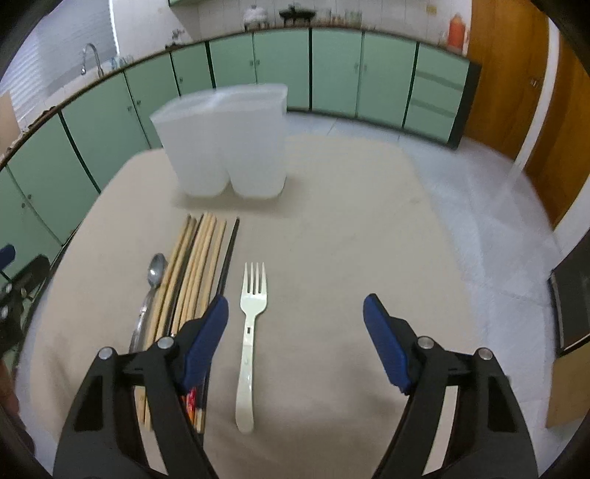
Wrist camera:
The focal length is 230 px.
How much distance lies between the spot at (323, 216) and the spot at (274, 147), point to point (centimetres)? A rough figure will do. Close to 10 cm.
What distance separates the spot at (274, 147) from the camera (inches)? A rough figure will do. Approximately 9 in.
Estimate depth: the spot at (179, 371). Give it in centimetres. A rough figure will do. The depth is 6 cm.
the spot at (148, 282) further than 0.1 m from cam Yep
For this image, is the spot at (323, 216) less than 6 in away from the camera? Nope
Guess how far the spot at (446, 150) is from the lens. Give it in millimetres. 1353 mm from the camera.
